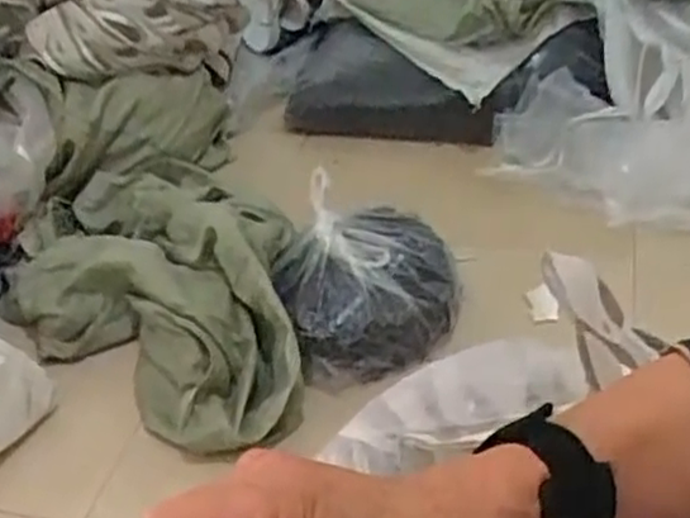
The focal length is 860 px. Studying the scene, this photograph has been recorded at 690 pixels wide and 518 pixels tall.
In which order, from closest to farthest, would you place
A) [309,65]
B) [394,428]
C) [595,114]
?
[394,428], [595,114], [309,65]

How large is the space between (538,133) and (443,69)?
0.601ft

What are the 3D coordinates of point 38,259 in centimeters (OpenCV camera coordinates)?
(-44.5, 0.0, 125.3)

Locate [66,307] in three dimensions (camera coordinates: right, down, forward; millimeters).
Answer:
(-395, 69, 1218)

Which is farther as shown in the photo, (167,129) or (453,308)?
(167,129)

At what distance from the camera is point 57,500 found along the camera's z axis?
3.359 feet

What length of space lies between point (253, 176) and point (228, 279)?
0.58 m

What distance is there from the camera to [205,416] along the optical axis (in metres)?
1.02

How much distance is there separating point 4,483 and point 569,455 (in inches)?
34.24

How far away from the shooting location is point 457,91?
1.39m

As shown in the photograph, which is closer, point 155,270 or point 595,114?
point 155,270

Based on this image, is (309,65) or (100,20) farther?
(309,65)

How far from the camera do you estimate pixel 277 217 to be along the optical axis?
1.21 metres

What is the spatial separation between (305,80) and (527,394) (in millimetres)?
957

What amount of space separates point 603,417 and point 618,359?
330 millimetres

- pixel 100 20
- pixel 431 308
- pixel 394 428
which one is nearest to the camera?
pixel 394 428

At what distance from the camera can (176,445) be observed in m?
1.05

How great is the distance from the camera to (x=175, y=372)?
110.1 cm

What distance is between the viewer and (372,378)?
3.611ft

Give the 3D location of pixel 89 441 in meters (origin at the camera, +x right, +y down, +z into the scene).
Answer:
(-0.336, 0.240, 1.123)

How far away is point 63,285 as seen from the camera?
1.22 metres

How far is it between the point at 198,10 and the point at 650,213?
0.84 metres

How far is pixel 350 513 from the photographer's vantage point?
286 mm
